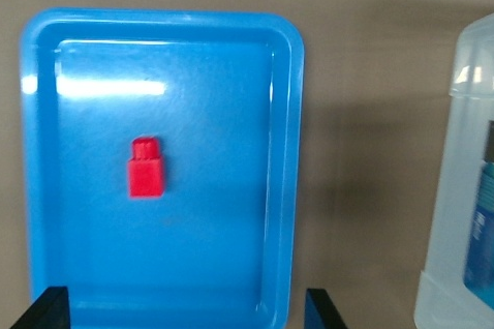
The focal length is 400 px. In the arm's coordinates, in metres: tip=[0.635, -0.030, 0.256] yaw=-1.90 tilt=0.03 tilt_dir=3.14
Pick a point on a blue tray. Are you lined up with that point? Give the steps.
Blue tray: pixel (220, 218)
Going straight down, the gripper lands at: (200, 192)
Offset right in the picture: about 0.021 m
Offset up in the picture: about -0.029 m
Picture right, in the arm's axes = (cos(yaw), sin(yaw)) = (cos(-1.90), sin(-1.90)) = (-0.323, -0.946)
Picture up, in the arm's axes = (-sin(yaw), cos(yaw)) = (0.946, -0.323)
Move = offset right * picture right + offset up * picture up = 0.021 * (-0.323, -0.946) + (-0.029) * (0.946, -0.323) = (-0.034, -0.010) m
New position = tip + move = (0.635, -0.030) + (-0.034, -0.010) = (0.601, -0.040) m
Length of the move = sqrt((-0.034)^2 + (-0.010)^2) = 0.035 m
Lined up (within 0.02 m)? 0.035 >= 0.02, so no
